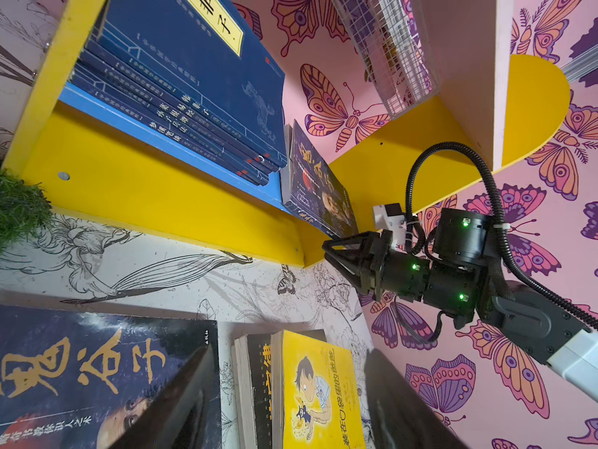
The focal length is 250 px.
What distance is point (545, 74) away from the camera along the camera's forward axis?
1.358 ft

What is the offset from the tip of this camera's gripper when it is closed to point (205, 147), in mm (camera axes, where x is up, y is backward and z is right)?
(118, -140, -85)

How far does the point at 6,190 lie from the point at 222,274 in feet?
0.819

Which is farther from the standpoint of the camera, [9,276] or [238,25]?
[238,25]

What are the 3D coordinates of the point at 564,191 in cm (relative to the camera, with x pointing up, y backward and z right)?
(7.6, -64.0, 64.2)

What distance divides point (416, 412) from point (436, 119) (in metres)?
0.551

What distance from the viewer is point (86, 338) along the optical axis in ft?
0.677

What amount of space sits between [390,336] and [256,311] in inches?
20.66

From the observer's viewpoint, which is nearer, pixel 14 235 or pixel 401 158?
pixel 14 235

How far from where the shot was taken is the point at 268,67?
29.8cm

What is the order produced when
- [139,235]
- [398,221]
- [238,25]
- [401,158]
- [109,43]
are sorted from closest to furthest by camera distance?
[109,43] < [238,25] < [139,235] < [398,221] < [401,158]

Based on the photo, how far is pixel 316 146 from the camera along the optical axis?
714 millimetres

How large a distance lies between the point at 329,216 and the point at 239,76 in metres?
0.245

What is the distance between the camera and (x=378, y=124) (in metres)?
0.707

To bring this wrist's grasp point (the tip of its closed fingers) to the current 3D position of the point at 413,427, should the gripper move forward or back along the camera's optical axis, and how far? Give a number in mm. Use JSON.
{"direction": "back", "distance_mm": 32}

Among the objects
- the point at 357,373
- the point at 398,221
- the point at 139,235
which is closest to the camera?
the point at 139,235

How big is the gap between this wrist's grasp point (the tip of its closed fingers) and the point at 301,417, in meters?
0.304

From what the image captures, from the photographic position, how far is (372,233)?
380mm

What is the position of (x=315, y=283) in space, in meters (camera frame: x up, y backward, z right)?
(-0.132, -0.616, 0.037)

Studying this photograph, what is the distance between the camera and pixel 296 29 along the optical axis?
0.468 m

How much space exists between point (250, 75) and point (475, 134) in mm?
361

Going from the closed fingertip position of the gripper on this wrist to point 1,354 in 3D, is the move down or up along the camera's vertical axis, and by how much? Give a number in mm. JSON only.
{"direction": "down", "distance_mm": 32}

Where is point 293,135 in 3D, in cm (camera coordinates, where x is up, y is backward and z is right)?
(13.1, -39.1, -1.0)

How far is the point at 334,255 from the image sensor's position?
402 mm

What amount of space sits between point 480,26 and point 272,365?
1.359 ft

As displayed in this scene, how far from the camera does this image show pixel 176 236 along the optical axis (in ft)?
1.111

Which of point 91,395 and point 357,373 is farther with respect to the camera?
point 357,373
